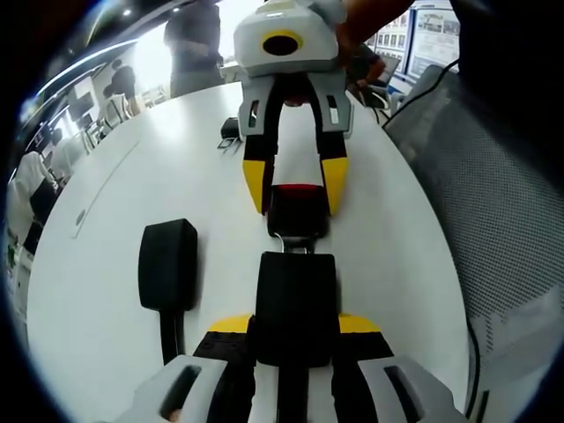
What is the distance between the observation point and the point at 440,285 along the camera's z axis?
0.418 ft

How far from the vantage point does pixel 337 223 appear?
0.551 feet

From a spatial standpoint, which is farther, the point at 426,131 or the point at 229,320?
the point at 426,131

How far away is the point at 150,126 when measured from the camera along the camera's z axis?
0.379m

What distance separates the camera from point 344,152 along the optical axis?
0.454 ft

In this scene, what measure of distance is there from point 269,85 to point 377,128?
0.246m

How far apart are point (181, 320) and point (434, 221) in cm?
26.9

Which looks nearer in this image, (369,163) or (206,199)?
(206,199)

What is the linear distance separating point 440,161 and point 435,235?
0.108m

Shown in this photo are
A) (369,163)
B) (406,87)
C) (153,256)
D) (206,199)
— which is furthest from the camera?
(406,87)

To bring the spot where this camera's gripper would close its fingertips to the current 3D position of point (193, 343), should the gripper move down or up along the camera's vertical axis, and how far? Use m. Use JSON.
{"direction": "down", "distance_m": 0.032}

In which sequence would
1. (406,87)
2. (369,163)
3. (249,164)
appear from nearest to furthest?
(249,164)
(369,163)
(406,87)

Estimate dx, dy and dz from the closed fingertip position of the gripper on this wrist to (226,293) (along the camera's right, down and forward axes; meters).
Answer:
(-0.053, -0.006, 0.017)

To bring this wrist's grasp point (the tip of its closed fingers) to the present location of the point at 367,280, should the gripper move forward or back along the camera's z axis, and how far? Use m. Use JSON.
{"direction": "forward", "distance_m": 0.021}

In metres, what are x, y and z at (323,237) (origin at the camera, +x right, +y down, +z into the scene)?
(0.029, 0.011, 0.160)

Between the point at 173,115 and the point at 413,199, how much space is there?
1.984 feet

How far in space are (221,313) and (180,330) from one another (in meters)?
0.041

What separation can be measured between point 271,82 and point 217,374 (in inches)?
7.82

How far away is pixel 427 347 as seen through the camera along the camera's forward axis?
0.320 ft

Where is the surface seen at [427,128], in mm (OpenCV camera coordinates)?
(206, -145, 194)

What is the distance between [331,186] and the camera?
0.147m

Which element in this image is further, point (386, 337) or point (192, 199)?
point (192, 199)

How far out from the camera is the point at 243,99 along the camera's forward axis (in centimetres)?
14.0

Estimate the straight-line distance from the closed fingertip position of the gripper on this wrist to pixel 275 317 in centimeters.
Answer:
2.4

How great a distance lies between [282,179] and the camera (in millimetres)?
201

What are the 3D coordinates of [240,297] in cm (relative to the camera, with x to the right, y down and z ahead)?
(-3.8, 5.5, 13.1)

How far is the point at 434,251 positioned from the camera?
0.482 ft
